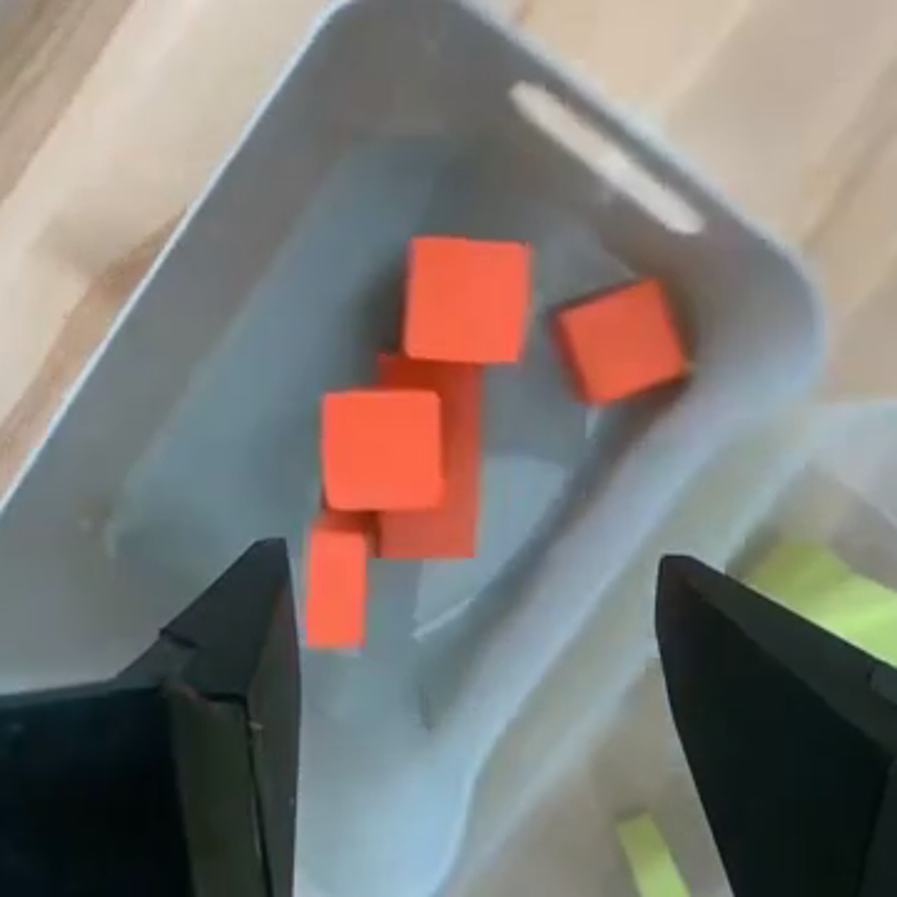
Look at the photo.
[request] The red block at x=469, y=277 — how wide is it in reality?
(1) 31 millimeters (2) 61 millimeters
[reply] 1
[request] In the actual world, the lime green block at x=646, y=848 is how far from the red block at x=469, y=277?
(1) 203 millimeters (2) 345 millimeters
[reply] 1
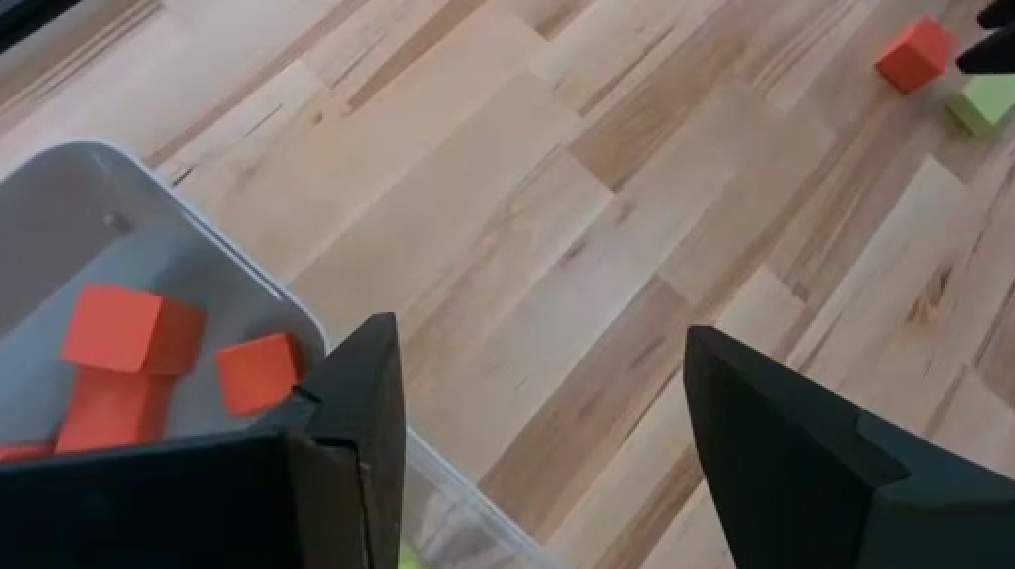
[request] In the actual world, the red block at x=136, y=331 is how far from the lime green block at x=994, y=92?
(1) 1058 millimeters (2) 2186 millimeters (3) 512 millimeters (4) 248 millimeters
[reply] 3
